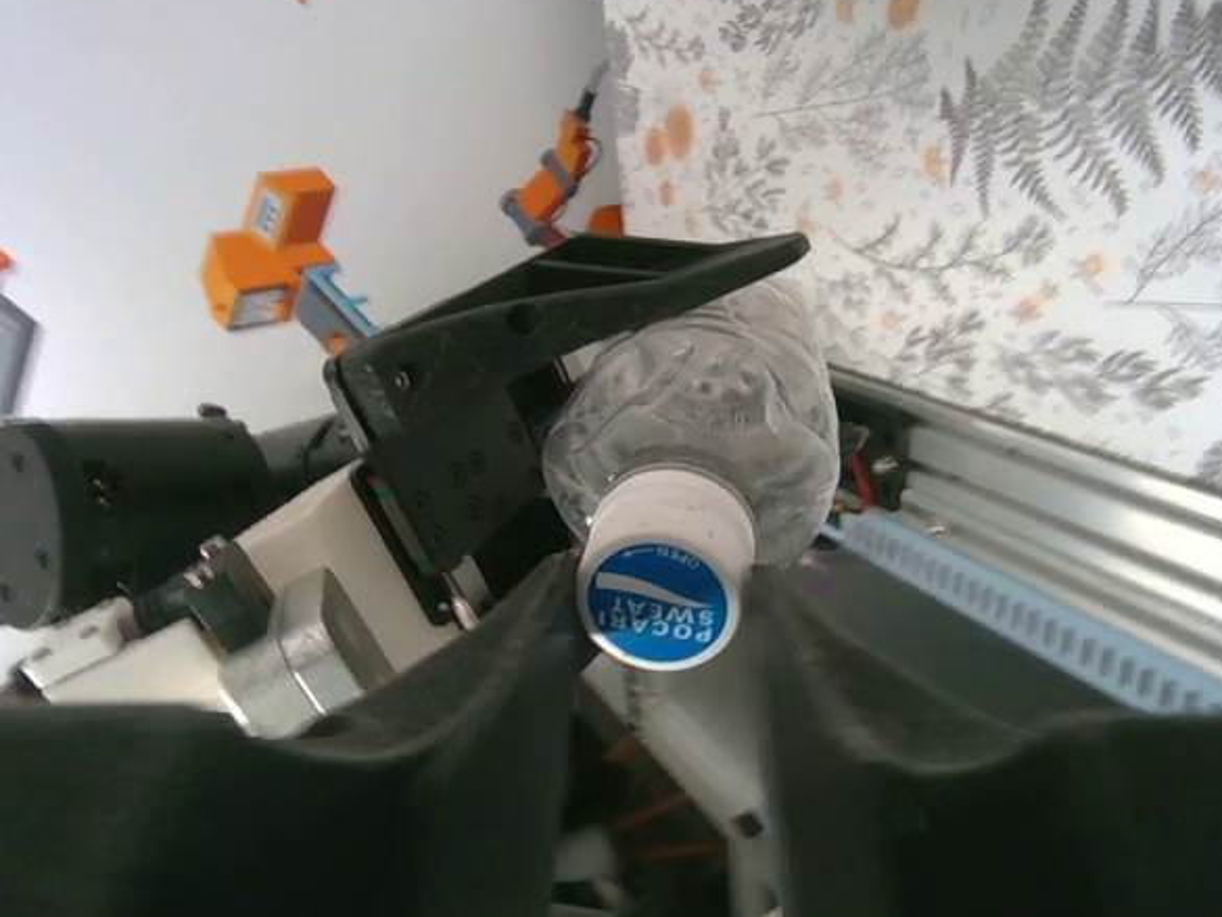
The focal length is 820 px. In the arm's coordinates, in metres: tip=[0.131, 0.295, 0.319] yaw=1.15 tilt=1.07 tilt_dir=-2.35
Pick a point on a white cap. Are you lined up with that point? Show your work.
White cap: at (665, 581)
Where the gripper would land if lowered straight down: right of the picture
Offset right in the picture: about 0.010 m (as if seen from straight overhead; perspective puts the point's pixel left of the landing spot)
Offset up in the picture: about 0.008 m
Picture right, in the arm's axes = (cos(yaw), sin(yaw)) = (cos(1.15), sin(1.15)) = (0.408, 0.913)
Picture up, in the arm's axes = (-sin(yaw), cos(yaw)) = (-0.913, 0.408)
Move = offset right * picture right + offset up * picture up = 0.010 * (0.408, 0.913) + 0.008 * (-0.913, 0.408) = (-0.003, 0.012) m
Goal = tip + move = (0.131, 0.295) + (-0.003, 0.012) = (0.128, 0.307) m
Length of the move = sqrt((-0.003)^2 + 0.012^2) = 0.012 m
Lined up (within 0.02 m)? 0.012 < 0.02, so yes
